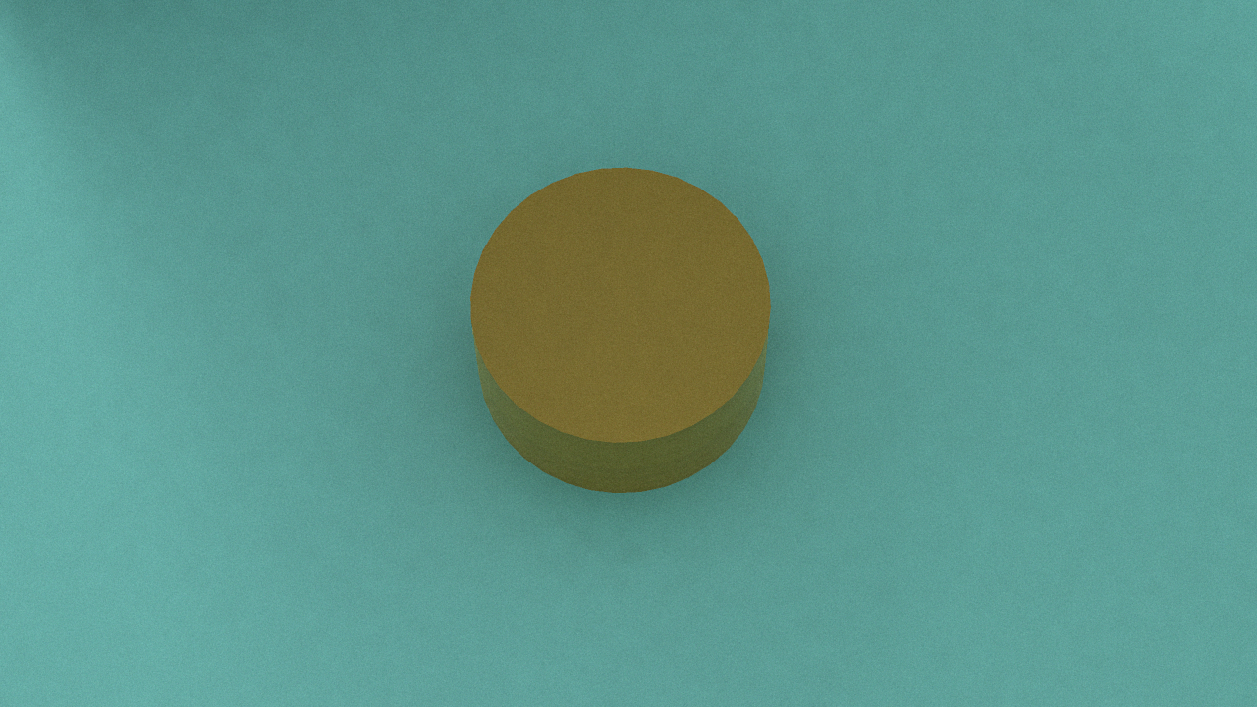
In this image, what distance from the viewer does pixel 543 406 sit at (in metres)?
0.404

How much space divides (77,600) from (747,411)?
102 mm

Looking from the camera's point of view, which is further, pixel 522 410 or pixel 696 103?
pixel 696 103

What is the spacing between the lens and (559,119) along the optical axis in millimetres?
445

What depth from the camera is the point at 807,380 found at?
428mm

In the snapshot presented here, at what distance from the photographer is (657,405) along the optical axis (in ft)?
1.325

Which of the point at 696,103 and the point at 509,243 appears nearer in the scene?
the point at 509,243

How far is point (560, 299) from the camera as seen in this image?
41.0 centimetres

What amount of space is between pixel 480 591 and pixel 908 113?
102 millimetres

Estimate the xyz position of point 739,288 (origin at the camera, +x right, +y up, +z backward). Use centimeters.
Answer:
(1.6, 0.9, -41.1)

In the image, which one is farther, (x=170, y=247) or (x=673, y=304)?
(x=170, y=247)

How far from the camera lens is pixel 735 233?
414 mm

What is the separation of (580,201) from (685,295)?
0.021 meters

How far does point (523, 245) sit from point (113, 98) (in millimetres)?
77

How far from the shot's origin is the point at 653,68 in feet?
1.471

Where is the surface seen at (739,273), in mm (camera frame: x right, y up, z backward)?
(16, 12, -412)

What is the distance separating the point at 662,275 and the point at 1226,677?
9.9 cm

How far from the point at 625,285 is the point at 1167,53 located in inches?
3.96

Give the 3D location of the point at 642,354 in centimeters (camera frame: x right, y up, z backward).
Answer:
(0.2, 0.0, -40.7)

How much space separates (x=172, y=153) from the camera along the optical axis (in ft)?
1.454

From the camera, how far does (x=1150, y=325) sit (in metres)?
0.431
